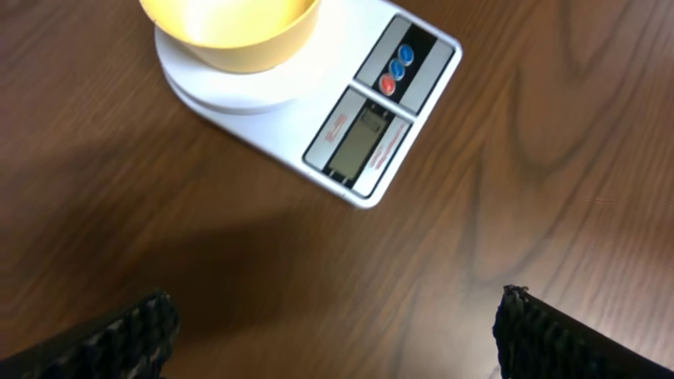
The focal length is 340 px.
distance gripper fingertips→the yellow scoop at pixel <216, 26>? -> About 22.5 cm
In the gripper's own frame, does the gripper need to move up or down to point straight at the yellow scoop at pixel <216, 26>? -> Up
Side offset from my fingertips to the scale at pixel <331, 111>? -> 0.5 cm to the left
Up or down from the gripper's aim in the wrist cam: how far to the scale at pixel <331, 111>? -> 1.4 cm up
